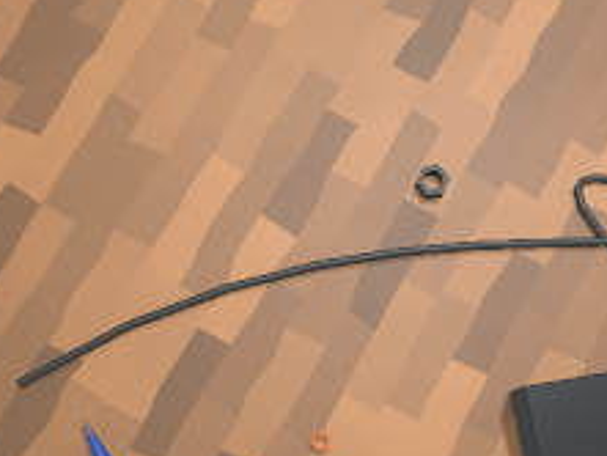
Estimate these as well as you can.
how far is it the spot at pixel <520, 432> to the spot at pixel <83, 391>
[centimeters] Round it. 23 cm or so.
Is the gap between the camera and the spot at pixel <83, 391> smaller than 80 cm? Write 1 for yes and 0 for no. 1
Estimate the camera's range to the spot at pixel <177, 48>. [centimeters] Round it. It's about 50 cm away.
